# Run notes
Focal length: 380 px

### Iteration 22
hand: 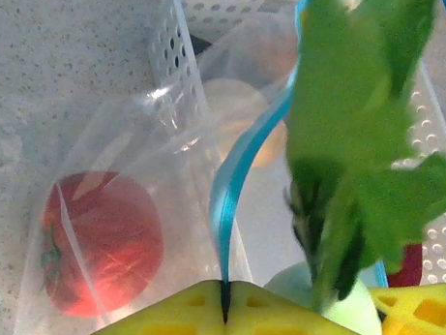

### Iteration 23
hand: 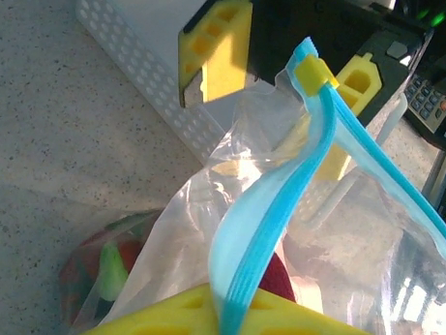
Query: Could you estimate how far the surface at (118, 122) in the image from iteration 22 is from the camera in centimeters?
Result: 28.8
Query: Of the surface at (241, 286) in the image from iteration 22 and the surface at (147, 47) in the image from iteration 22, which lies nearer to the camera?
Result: surface at (241, 286) in the image from iteration 22
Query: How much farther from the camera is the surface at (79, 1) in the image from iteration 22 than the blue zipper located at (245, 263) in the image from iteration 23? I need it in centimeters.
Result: 23.4
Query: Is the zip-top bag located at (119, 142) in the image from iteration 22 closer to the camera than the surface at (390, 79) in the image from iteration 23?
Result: No
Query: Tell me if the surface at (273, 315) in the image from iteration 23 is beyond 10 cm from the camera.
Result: No
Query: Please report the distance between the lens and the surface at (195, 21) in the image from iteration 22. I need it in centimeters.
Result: 30.3
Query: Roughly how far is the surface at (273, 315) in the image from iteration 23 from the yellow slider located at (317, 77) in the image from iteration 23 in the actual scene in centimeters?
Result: 7.1
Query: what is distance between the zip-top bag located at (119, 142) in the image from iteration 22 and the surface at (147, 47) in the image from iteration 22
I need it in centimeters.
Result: 8.9
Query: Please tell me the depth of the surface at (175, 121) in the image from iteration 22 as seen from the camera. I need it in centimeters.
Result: 29.5
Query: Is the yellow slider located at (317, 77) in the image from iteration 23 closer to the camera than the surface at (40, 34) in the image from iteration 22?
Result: Yes
